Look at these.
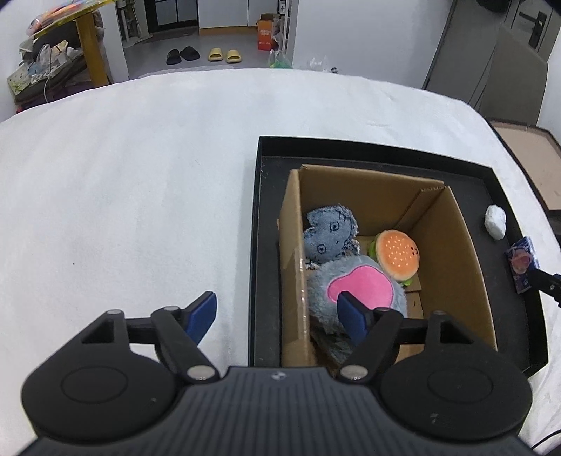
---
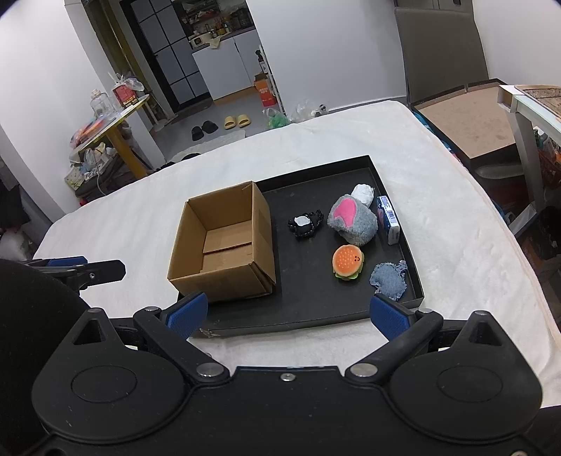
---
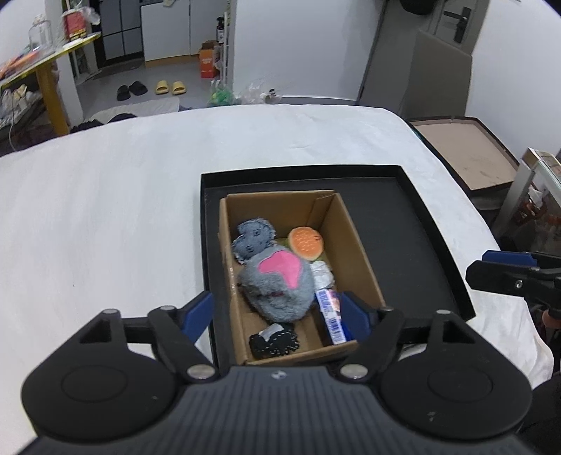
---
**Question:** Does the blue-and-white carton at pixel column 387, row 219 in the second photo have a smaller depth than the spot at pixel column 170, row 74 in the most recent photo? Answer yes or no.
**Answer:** yes

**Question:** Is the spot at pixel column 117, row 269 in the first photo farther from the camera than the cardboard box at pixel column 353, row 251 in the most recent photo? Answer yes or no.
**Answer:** no

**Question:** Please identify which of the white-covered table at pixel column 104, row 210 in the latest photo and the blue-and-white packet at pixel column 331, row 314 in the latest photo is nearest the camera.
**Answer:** the blue-and-white packet

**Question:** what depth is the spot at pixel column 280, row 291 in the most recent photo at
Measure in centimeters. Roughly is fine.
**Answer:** 27 centimetres

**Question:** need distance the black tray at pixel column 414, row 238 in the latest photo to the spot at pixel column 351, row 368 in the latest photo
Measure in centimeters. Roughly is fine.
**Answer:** 44 centimetres

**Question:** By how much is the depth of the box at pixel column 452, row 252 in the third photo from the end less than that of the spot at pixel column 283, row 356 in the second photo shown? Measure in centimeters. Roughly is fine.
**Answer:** 16 centimetres

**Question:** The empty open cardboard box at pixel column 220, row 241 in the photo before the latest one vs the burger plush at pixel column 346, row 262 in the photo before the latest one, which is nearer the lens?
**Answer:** the burger plush

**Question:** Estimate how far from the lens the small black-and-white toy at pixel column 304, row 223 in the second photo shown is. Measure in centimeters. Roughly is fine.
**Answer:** 49 centimetres

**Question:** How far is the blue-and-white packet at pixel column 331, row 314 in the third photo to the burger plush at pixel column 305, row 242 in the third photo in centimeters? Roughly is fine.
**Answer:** 11 centimetres

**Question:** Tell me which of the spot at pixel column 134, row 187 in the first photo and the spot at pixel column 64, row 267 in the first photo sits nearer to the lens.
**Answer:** the spot at pixel column 64, row 267 in the first photo

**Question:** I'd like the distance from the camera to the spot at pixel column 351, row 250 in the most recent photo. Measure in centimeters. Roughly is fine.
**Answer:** 31 centimetres

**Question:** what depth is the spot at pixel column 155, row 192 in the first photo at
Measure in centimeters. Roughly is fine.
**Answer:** 31 centimetres

